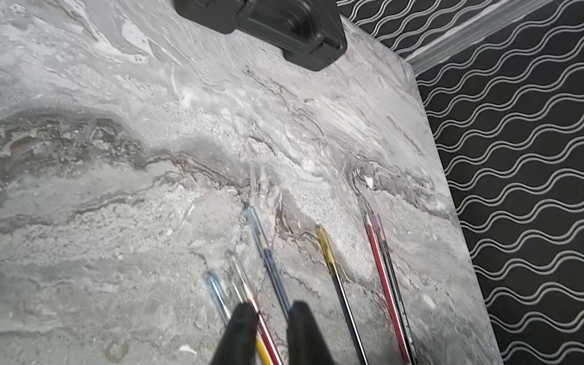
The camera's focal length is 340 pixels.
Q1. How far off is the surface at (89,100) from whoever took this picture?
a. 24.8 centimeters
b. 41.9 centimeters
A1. a. 24.8 centimeters

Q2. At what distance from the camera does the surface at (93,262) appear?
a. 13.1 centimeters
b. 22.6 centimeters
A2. b. 22.6 centimeters

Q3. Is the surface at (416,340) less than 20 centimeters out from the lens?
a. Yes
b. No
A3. b. No

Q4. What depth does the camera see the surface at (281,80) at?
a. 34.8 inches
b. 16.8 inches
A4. b. 16.8 inches

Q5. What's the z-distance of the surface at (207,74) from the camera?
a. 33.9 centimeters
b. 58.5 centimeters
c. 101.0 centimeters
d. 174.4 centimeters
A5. a. 33.9 centimeters

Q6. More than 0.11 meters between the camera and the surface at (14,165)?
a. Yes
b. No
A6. a. Yes

